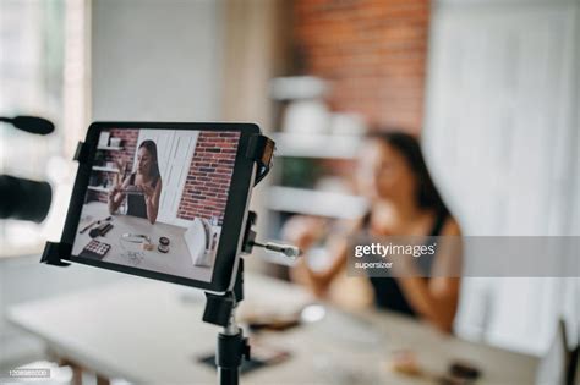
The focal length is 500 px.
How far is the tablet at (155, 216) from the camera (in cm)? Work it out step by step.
Edge pixels: (75, 176), (246, 213)
Physical size ≈ 23.5 cm
Apparent size = √((246 − 75)² + (213 − 176)²) = 175 px
Distance = focal length × physical size / apparent size = 500 × 23.5 / 175 = 67.1 cm
